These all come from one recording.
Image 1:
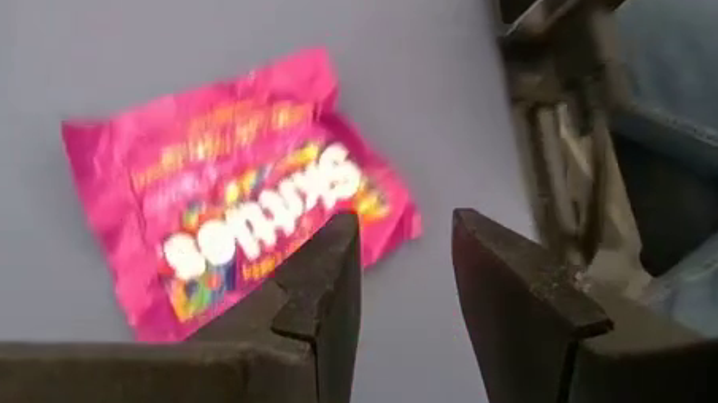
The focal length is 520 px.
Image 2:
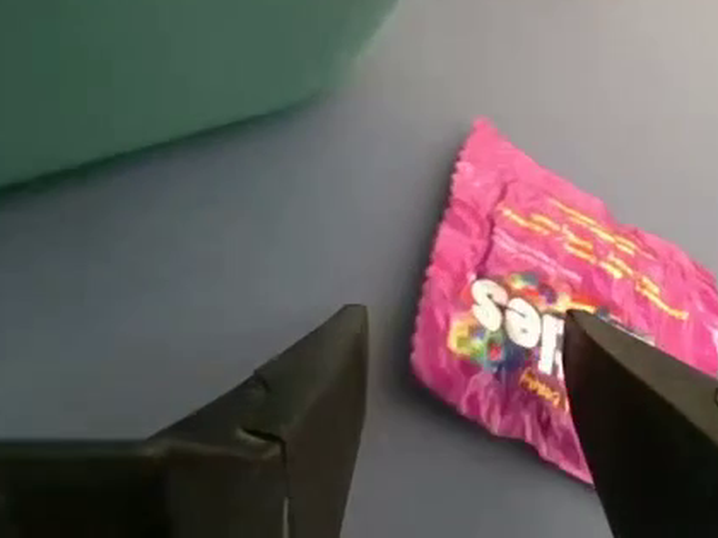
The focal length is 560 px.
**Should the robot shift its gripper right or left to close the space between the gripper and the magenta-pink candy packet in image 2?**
Right

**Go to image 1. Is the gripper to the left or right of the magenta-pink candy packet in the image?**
Right

